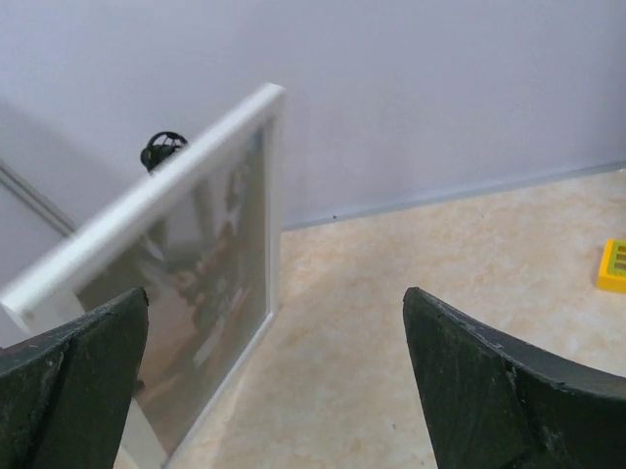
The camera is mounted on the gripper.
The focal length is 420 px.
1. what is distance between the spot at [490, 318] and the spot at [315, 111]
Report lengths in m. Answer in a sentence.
The estimated distance from the spot at [315, 111] to the spot at [490, 318] is 0.424 m.
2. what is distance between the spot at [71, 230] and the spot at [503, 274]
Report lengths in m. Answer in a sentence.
The estimated distance from the spot at [503, 274] to the spot at [71, 230] is 0.963 m.
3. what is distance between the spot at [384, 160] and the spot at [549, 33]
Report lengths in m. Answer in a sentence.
The estimated distance from the spot at [549, 33] to the spot at [384, 160] is 0.300 m.
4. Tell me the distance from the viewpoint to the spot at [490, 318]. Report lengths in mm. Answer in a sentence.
Looking through the camera, the spot at [490, 318] is about 621 mm away.
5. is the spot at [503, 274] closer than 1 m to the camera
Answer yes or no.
Yes.
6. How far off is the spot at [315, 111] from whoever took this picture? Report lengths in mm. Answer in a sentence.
Relative to the camera, the spot at [315, 111] sits at a depth of 718 mm.
